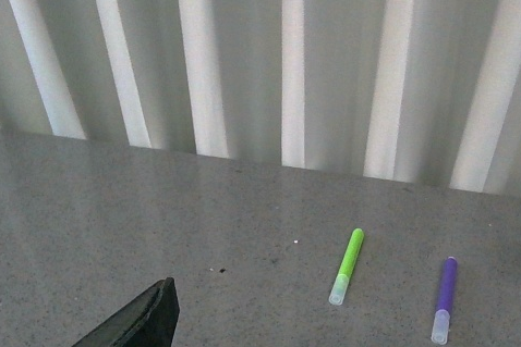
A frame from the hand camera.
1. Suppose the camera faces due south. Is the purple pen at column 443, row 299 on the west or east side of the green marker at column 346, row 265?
West.
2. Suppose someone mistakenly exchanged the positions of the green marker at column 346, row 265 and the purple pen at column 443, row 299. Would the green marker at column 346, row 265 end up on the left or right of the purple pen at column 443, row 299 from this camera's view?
Right.
